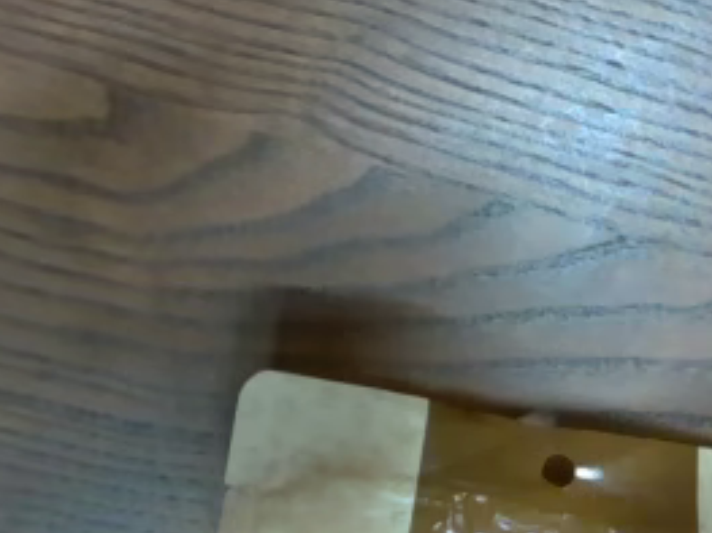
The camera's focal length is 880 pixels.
I want to know how far the spot at (x=626, y=458) is from the spot at (x=201, y=52). Answer in centimetres.
14.2

Quick check: how far is the spot at (x=182, y=60) from the spot at (x=255, y=123) (centimetres)?
2.3

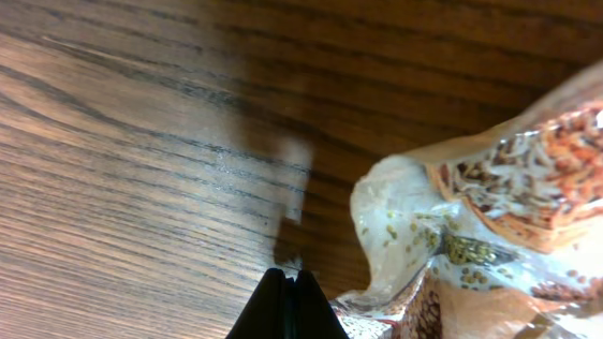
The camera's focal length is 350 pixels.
I want to know how far the spot at (x=323, y=247) is from the spot at (x=594, y=167). Answer in centimetres.
5.8

Quick check: how far is the spot at (x=195, y=248) from the spot at (x=90, y=49) (centimetres)?
5.6

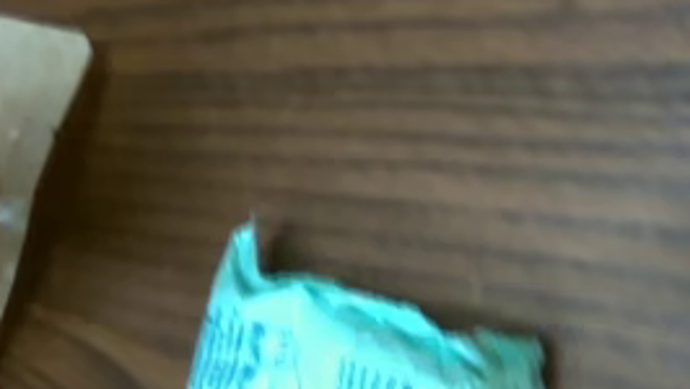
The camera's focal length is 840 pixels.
I want to know how far the spot at (x=553, y=60) is from the spot at (x=644, y=387). Answer in centimetres.
6.8

Quick check: how far is the spot at (x=138, y=294) from the spot at (x=400, y=245) (centimetres)?
7.7

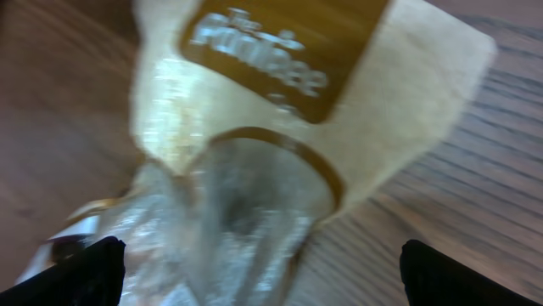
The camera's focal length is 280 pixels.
I want to know how far the spot at (x=305, y=133) is from the spot at (x=158, y=149). Answer in centimetres.
6.8

Quick check: how far is the spot at (x=236, y=31) from the spot at (x=433, y=78) (centimetres)?
7.7

